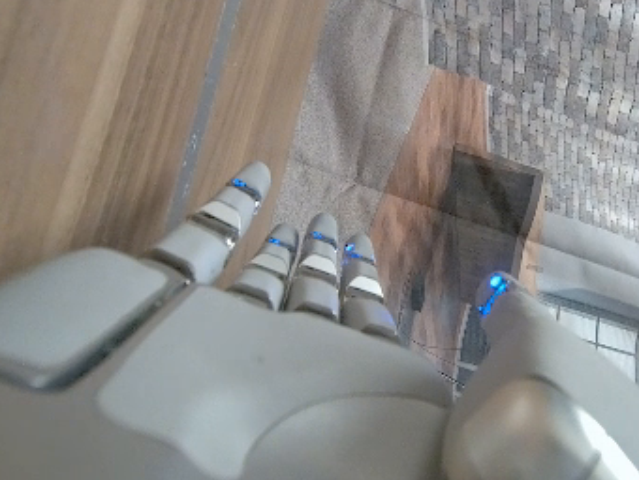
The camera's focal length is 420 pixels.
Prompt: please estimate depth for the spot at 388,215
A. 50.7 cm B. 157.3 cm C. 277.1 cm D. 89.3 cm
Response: A

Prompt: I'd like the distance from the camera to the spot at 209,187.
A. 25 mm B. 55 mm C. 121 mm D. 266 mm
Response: D

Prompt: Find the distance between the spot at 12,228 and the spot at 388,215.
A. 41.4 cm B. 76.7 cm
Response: A

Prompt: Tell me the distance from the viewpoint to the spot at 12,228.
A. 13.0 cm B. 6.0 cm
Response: A

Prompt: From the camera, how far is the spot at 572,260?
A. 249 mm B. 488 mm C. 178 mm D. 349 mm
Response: B

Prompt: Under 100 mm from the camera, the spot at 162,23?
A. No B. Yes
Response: A

